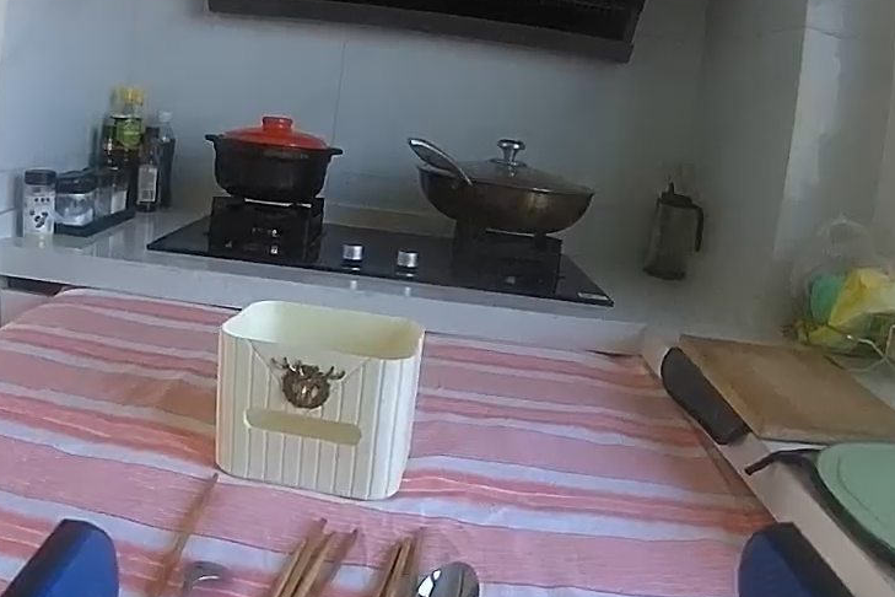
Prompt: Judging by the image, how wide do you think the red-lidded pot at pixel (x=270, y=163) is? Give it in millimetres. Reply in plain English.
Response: The physical width of the red-lidded pot at pixel (x=270, y=163) comes out to 206 mm.

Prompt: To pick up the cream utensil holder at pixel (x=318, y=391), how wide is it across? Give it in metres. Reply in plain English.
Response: The estimated width of the cream utensil holder at pixel (x=318, y=391) is 0.160 m.

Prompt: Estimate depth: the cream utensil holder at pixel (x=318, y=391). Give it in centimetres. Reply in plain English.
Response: In camera coordinates, the cream utensil holder at pixel (x=318, y=391) has a depth of 58.8 cm.

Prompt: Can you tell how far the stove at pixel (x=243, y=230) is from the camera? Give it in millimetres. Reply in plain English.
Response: The camera is separated from the stove at pixel (x=243, y=230) by 1285 mm.

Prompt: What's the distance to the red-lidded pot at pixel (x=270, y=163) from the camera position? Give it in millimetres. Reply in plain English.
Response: The red-lidded pot at pixel (x=270, y=163) is at a depth of 1269 mm.

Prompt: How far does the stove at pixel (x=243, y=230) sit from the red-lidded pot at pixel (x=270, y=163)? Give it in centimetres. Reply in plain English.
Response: Straight-line distance, the red-lidded pot at pixel (x=270, y=163) to the stove at pixel (x=243, y=230): 12.4 cm.

